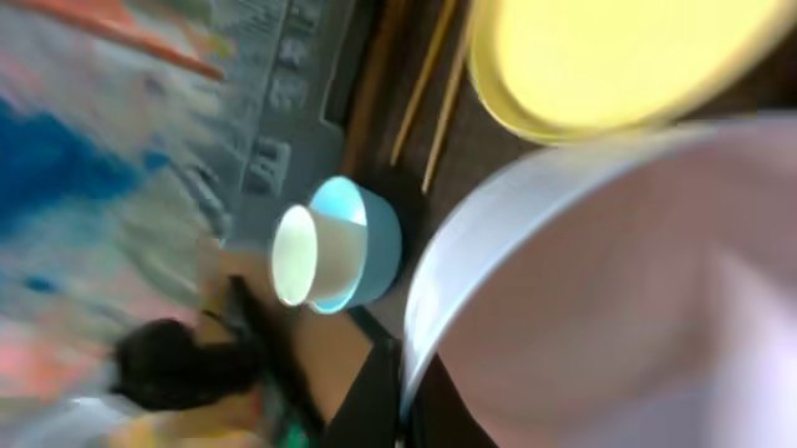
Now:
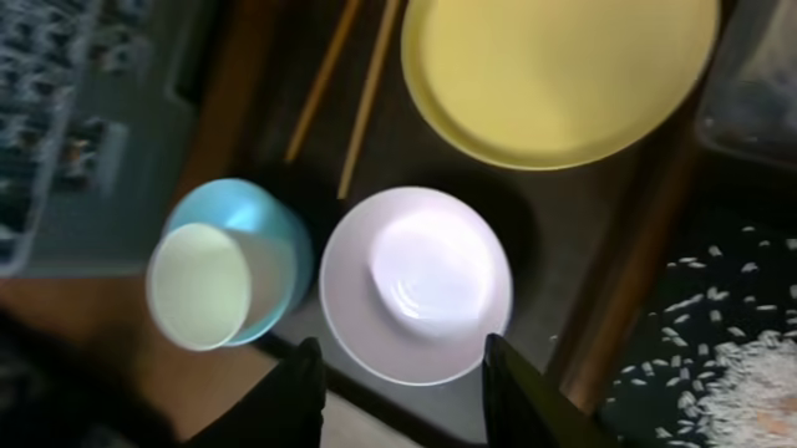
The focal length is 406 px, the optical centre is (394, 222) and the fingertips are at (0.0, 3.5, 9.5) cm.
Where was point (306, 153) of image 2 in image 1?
[406, 156]
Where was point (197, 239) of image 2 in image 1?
[296, 216]
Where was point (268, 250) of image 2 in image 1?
[351, 233]
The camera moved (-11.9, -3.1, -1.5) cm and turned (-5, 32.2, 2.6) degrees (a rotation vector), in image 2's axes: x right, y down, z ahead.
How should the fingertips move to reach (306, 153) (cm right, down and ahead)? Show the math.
In image 1: (406, 156)
Lens distortion: small
Corrected for the turn = (406, 156) rotated by (5, -32.2, -2.6) degrees = (147, 109)
Shift in x = 147 − 306 = -159 px
Pixels from centre = 147 − 394 = -247 px
Depth = (focal length × move right − pixels from centre × move ahead) ÷ shift = (406 × (-11.9) − (-247) × (-1.5)) ÷ (-159) = (-4831.4 − 370.5) ÷ (-159) = -5201.9 ÷ (-159) = 32.7 cm
Right of the camera = (x − centre x) × depth ÷ focal length = (306 − 394) × 32.7 ÷ 406 = -7.1 cm
Down from the camera = (y − centre y) × depth ÷ focal length = (153 − 222) × 32.7 ÷ 406 = -5.6 cm
Offset = (right, down, depth) − fingertips = (-7.1, -5.6, 32.7) − (0.0, 3.5, 9.5) = (-7.1, -9.1, 23.2) cm
Is that point where the fingertips would close? no
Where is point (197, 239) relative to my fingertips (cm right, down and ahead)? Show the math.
In image 1: (296, 216)
Lens distortion: small
Corrected for the turn = (296, 216) rotated by (5, -32.2, -2.6) degrees = (-26, 183)
Shift in x = -26 − 197 = -223 px
Pixels from centre = -26 − 394 = -420 px
Depth = (focal length × move right − pixels from centre × move ahead) ÷ shift = (406 × (-11.9) − (-420) × (-1.5)) ÷ (-223) = (-4831.4 − 630) ÷ (-223) = -5461.4 ÷ (-223) = 24.5 cm
Right of the camera = (x − centre x) × depth ÷ focal length = (197 − 394) × 24.5 ÷ 406 = -11.9 cm
Down from the camera = (y − centre y) × depth ÷ focal length = (239 − 222) × 24.5 ÷ 406 = 1.0 cm
Offset = (right, down, depth) − fingertips = (-11.9, 1.0, 24.5) − (0.0, 3.5, 9.5) = (-11.9, -2.5, 15.0) cm
Is that point where the fingertips would close? no
